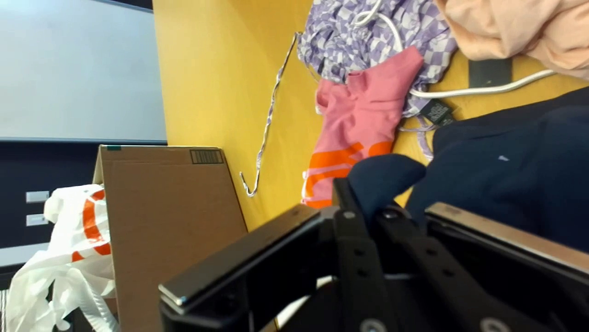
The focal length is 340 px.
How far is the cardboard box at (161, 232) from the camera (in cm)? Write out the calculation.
True size: about 25.4 cm
Edge pixels: (110, 242), (243, 218)
Size in the image = sqrt((243 - 110)^2 + (242 - 218)^2) = 135 px
Depth = focal length * true size / size in the image = 340 * 25.4 / 135 = 64.0 cm
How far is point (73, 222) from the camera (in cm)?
61.5
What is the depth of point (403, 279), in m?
0.101
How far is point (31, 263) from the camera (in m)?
0.547
